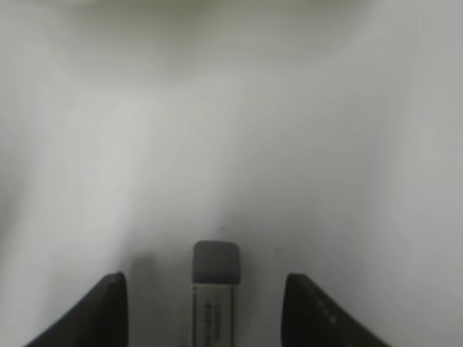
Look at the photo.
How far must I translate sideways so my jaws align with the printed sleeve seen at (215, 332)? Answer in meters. right: 0.004
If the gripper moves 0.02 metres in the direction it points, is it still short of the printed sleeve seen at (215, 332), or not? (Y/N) N
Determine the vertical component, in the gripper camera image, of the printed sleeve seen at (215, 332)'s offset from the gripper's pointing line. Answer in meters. down: 0.012
